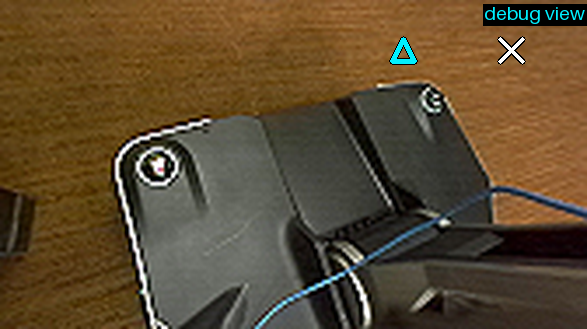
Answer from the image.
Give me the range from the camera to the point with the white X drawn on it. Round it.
42 in
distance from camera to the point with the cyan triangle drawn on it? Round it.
38 in
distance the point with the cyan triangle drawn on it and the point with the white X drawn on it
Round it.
16 in
